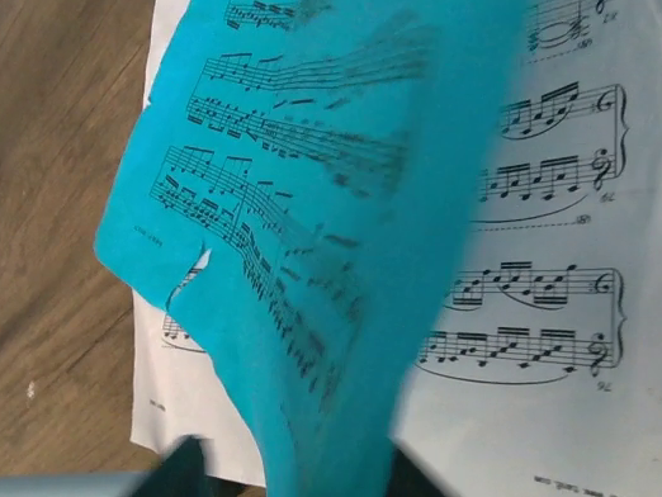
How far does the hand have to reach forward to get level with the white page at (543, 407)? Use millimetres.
34 mm.

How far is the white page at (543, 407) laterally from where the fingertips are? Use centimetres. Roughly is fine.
Right by 7 cm.

